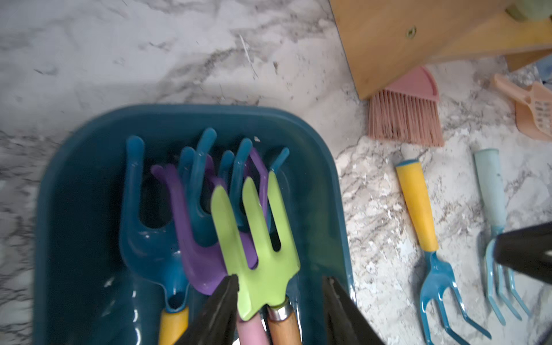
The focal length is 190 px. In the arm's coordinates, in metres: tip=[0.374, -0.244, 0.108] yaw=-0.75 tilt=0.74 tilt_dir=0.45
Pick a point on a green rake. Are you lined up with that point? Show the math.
Green rake: pixel (257, 237)
Going straight down, the gripper lands at: (255, 261)
Error right in the picture ≈ 0.001 m
Error up in the picture ≈ 0.016 m
Picture right, in the arm's axes = (cos(yaw), sin(yaw)) = (cos(-0.75), sin(-0.75)) = (0.732, -0.682)
Picture up, in the arm's axes = (-sin(yaw), cos(yaw)) = (0.682, 0.732)
Move = error right × picture right + error up × picture up = 0.001 × (0.732, -0.682) + 0.016 × (0.682, 0.732) = (0.012, 0.011) m
Goal = tip + move = (0.374, -0.244) + (0.012, 0.011) = (0.386, -0.233) m
Length of the move = √(0.012² + 0.011²) = 0.016 m
Lined up (within 0.02 m)? 0.016 < 0.02, so yes
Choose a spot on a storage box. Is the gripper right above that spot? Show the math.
Storage box: pixel (89, 179)
Going straight down, the gripper lands at: (255, 261)
Error right in the picture ≈ -0.103 m
Error up in the picture ≈ 0.052 m
Picture right, in the arm's axes = (cos(yaw), sin(yaw)) = (cos(-0.75), sin(-0.75)) = (0.732, -0.682)
Picture up, in the arm's axes = (-sin(yaw), cos(yaw)) = (0.682, 0.732)
Move = error right × picture right + error up × picture up = -0.103 × (0.732, -0.682) + 0.052 × (0.682, 0.732) = (-0.040, 0.108) m
Goal = tip + move = (0.374, -0.244) + (-0.040, 0.108) = (0.334, -0.136) m
Length of the move = √((-0.040)² + 0.108²) = 0.115 m
Lined up (within 0.02 m)? 0.115 ≥ 0.02, so no
